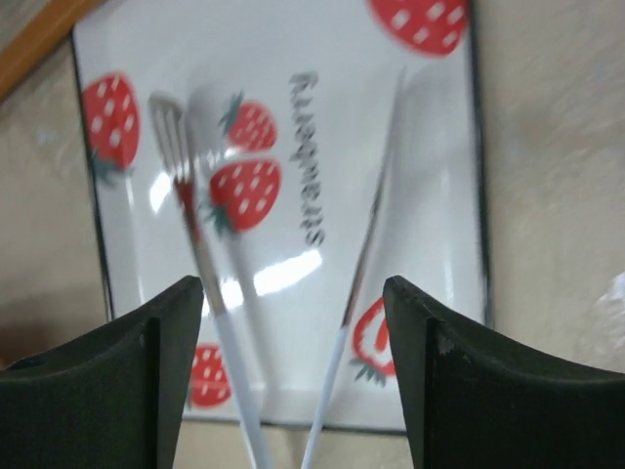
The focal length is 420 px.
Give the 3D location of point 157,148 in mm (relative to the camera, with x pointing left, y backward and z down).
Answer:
(112, -301, -62)

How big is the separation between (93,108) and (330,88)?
182mm

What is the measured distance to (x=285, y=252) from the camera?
284 millimetres

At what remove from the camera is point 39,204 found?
1.102ft

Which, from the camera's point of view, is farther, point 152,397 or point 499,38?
point 499,38

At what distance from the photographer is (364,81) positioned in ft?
0.854

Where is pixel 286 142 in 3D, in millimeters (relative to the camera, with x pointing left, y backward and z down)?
(17, -277, -60)

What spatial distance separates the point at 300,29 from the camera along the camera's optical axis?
0.267 meters

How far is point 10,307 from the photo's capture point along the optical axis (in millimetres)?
358

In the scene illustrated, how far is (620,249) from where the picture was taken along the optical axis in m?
0.233

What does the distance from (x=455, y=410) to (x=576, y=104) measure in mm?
216

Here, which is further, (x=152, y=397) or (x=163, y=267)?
(x=163, y=267)

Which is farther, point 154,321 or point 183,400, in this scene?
point 183,400

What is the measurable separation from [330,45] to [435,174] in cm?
10.3

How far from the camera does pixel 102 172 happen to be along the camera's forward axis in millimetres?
316

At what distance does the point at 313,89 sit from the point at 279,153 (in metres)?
0.046

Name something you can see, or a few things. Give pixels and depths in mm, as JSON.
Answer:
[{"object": "thin white-handled utensil", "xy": [371, 225], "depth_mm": 268}, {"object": "white strawberry-print tray", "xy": [423, 147], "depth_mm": 255}, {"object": "fork", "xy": [189, 195], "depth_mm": 298}]

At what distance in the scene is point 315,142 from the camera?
27.2 centimetres
